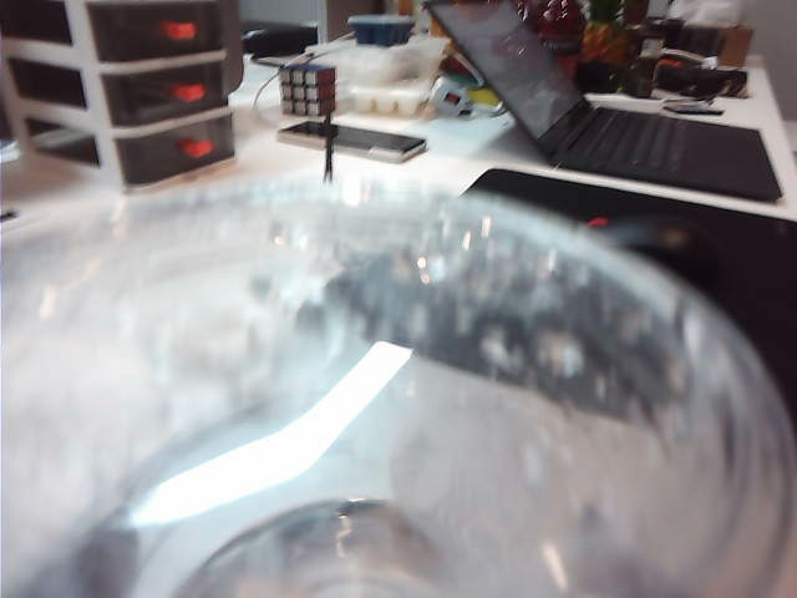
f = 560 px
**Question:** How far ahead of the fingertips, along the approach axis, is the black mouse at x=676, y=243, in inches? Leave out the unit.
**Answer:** 11.3

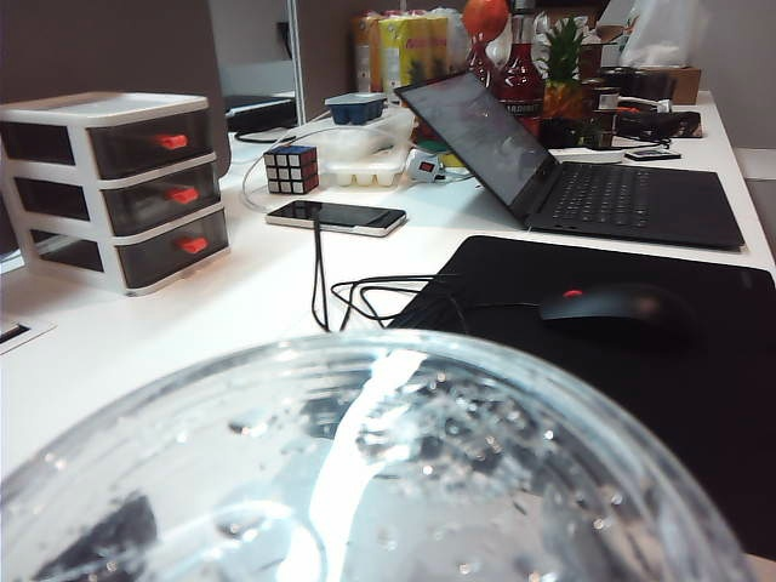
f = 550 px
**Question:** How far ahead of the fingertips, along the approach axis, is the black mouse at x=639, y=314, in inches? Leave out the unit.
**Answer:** 10.7

